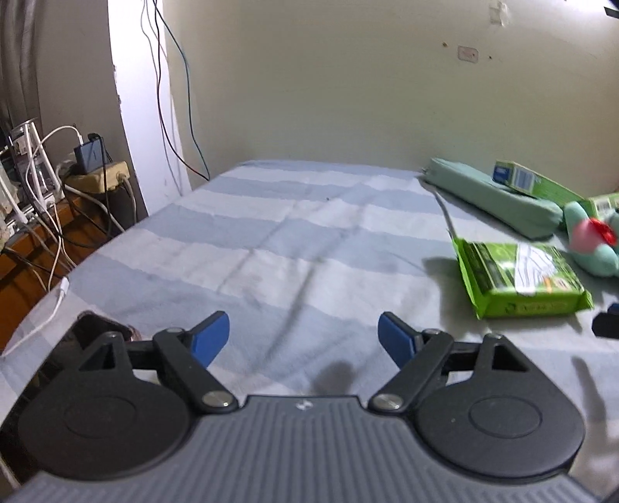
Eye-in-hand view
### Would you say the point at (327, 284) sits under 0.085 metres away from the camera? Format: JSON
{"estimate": false}

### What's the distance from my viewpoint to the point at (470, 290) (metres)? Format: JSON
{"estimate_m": 0.163}

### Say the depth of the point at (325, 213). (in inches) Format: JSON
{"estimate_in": 10.7}

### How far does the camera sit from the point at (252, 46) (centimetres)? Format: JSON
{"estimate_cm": 33.6}

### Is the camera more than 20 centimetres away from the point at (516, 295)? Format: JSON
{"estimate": false}

